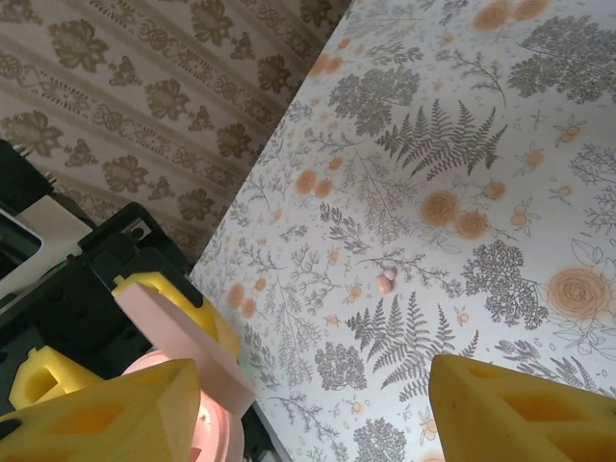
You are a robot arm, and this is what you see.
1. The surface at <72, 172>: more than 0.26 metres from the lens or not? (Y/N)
Y
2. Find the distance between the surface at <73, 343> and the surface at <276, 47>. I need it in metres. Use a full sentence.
The surface at <73, 343> and the surface at <276, 47> sit about 0.625 metres from each other.
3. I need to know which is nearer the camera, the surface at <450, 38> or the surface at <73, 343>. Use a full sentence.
Measured from the camera, the closer of the surface at <450, 38> and the surface at <73, 343> is the surface at <73, 343>.
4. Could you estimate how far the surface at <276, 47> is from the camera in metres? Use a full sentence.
The surface at <276, 47> sits 0.669 metres from the camera.
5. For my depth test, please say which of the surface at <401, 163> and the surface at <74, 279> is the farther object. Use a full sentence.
Between the surface at <401, 163> and the surface at <74, 279>, the one lying at greater depth is the surface at <401, 163>.
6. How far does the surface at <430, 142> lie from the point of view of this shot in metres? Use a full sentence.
The surface at <430, 142> lies at roughly 0.431 metres from the camera.
